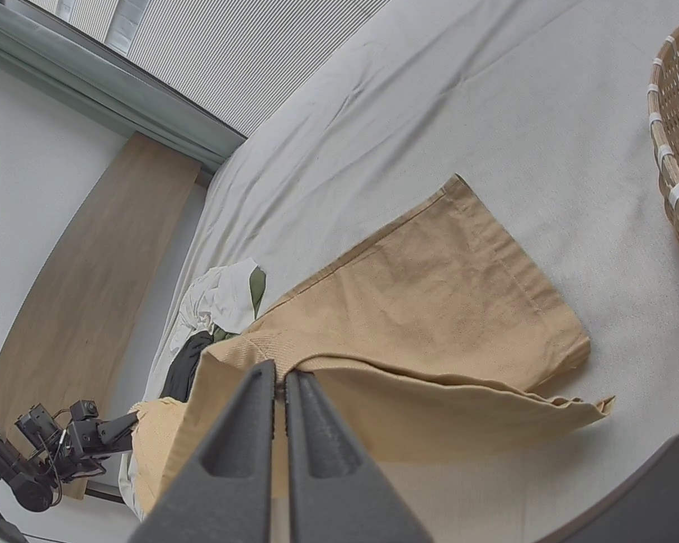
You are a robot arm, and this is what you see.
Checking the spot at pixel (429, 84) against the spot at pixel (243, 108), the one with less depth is the spot at pixel (429, 84).
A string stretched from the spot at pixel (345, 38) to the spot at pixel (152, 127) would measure 37.6 in.
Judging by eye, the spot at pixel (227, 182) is 42.4 in from the camera.
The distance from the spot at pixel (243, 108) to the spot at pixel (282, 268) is 39.9 in.
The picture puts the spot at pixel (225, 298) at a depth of 23.1 in.
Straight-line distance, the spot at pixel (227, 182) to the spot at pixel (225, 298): 26.7 in.
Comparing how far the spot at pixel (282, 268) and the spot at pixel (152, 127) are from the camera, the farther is the spot at pixel (152, 127).
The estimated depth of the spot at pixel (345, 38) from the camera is 35.7 in.
